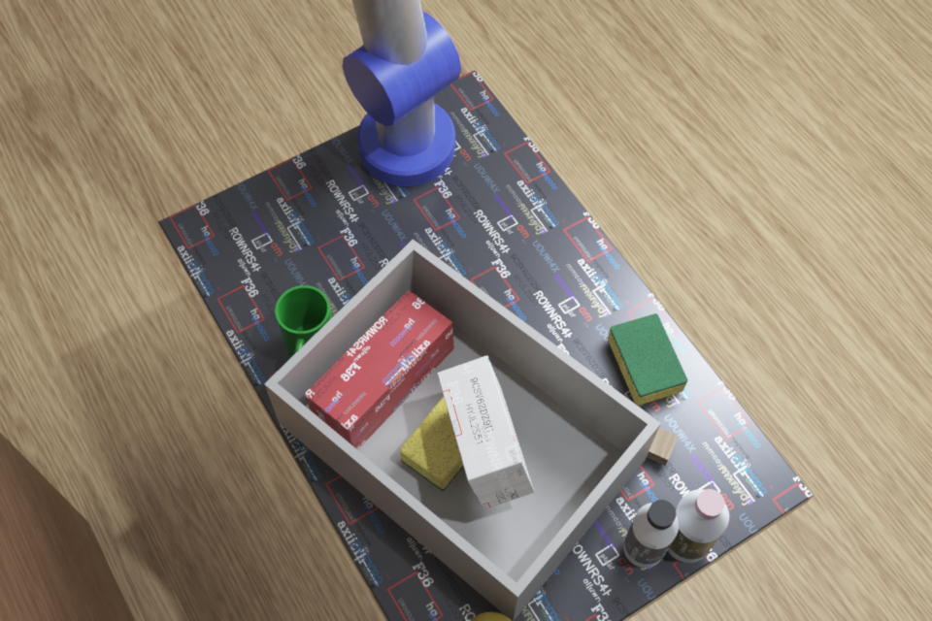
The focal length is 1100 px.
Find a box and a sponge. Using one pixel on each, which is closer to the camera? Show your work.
Box: pixel (484, 433), depth ≈ 123.2 cm
Sponge: pixel (647, 359), depth ≈ 140.1 cm
Comparison: 123.2 < 140.1
Closer: box
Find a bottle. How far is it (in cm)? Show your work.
Pixel: (650, 534)
Edges: (632, 523), (671, 543)
Size in pixels = √((671 - 632)² + (543 - 523)²) = 44 px
Actual size ≈ 4.7 cm
Distance from the camera = focal length · actual size / size in pixels = 1100 · 4.7 / 44 = 117.5 cm
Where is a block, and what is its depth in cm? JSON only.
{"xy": [662, 446], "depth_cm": 135.9}
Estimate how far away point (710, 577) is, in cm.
212.8
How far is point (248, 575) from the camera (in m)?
2.122
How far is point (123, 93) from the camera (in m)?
2.667
